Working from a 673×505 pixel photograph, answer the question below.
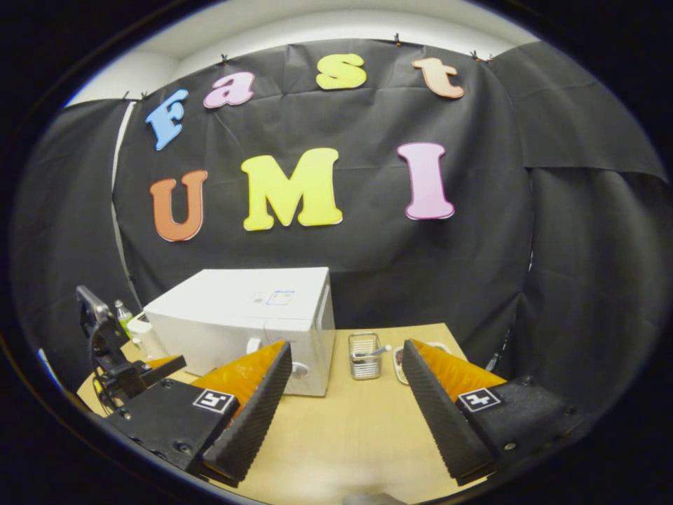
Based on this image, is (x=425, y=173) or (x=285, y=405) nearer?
(x=285, y=405)

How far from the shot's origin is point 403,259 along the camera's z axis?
2.515 ft

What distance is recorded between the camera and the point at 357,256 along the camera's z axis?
778 millimetres

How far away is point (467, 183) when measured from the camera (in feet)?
2.239

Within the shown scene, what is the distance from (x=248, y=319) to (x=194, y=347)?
185 millimetres

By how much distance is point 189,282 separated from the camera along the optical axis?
0.569 m

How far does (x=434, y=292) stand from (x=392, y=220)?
0.349 meters

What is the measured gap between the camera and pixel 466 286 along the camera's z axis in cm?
76.5

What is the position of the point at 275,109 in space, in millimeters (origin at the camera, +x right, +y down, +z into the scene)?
(-236, -630, 683)

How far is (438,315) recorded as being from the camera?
0.804m

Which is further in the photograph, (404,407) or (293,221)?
(293,221)

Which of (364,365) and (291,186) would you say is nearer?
(364,365)

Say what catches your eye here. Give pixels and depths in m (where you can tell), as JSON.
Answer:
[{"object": "metal wire basket", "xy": [364, 355]}, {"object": "microwave", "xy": [252, 316], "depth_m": 0.378}]

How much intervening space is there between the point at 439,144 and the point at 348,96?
0.401 meters

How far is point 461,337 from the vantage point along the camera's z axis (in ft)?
2.687

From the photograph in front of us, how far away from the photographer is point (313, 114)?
688 millimetres

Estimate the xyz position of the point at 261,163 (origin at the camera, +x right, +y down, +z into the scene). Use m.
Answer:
(-0.277, -0.374, 0.733)

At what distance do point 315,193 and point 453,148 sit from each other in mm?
543
